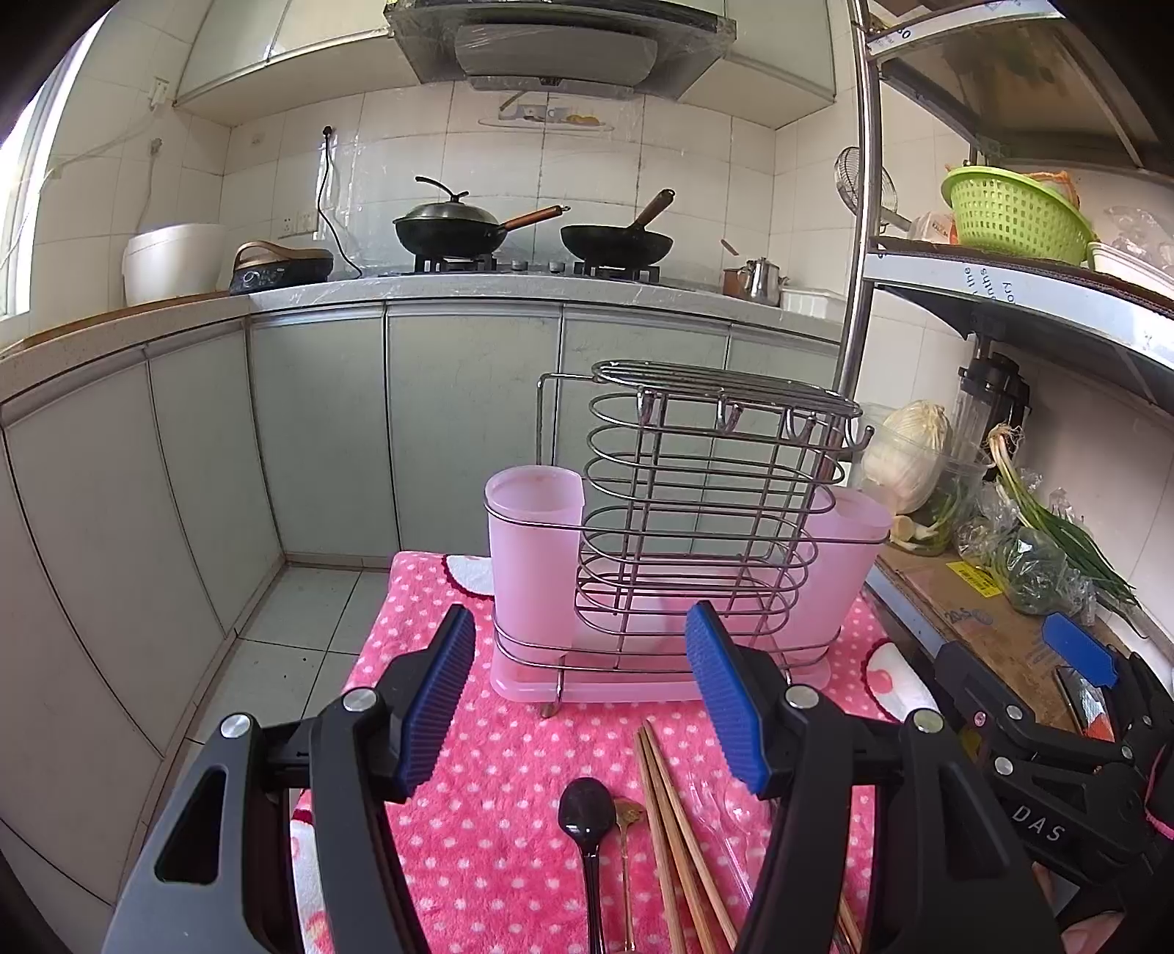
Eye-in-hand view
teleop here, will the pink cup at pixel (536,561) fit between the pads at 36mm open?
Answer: Nope
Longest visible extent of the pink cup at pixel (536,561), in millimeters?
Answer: 119
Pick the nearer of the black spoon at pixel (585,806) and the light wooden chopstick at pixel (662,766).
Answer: black spoon
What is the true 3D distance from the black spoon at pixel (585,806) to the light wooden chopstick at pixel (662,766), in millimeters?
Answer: 65
